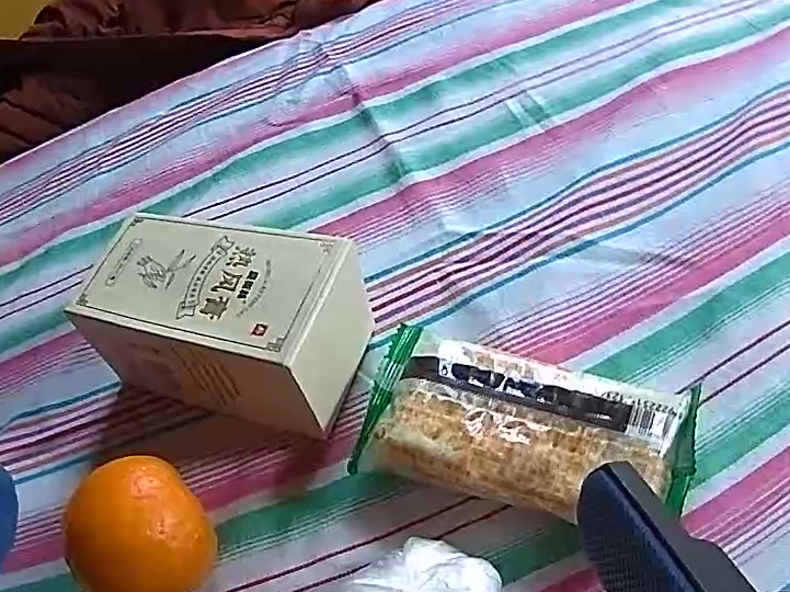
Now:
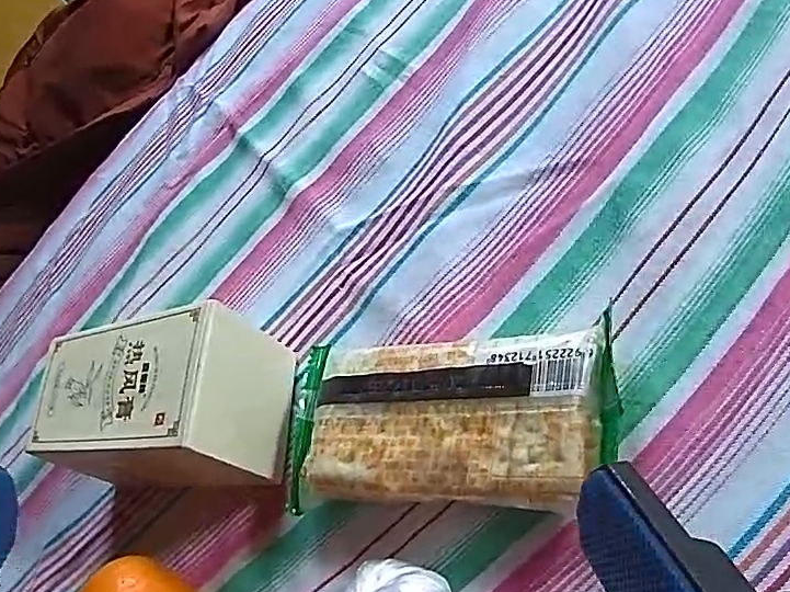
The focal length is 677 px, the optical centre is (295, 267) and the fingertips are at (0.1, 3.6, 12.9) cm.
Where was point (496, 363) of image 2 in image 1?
[599, 395]
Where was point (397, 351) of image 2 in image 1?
[496, 355]
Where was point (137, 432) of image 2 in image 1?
[225, 334]
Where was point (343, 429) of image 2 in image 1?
[433, 406]
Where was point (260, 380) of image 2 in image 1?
[351, 334]
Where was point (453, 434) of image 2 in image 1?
[545, 444]
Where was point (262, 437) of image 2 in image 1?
[332, 389]
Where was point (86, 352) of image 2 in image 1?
[173, 238]
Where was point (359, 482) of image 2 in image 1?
[440, 460]
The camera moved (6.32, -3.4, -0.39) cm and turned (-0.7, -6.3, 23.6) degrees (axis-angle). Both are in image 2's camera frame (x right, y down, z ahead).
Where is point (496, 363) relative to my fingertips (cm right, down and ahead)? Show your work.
Match in image 1: (599, 395)
Lens distortion: too large to triangulate
Depth ≈ 18.1 cm
Right of the camera ≈ 5.6 cm
Down from the camera ≈ 2.7 cm
From the fingertips = (right, down, depth) - fingertips = (5.6, 2.7, 18.1) - (0.1, 3.6, 12.9) = (5.5, -0.9, 5.2) cm
Is that point where the fingertips would close? no
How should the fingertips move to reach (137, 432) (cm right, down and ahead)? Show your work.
Match in image 1: (225, 334)
Lens distortion: small
Without the rotation = (225, 334) rotated by (0.7, 6.3, -23.6) degrees = (328, 333)
Disparity in x = 328 - 137 = 191 px
Pixels from centre = 328 - 295 = 33 px
Depth = (focal length * move right - pixels from centre * move ahead) / disparity = (677 * 6.32 - 33 * (-0.39)) / 191 = (4278.64 - (-12.87)) / 191 = 4291.51 / 191 = 22.5 cm
Right of the camera ≈ -5.5 cm
Down from the camera ≈ 5.7 cm
From the fingertips = (right, down, depth) - fingertips = (-5.5, 5.7, 22.5) - (0.1, 3.6, 12.9) = (-5.6, 2.1, 9.6) cm
Is that point where the fingertips would close? no
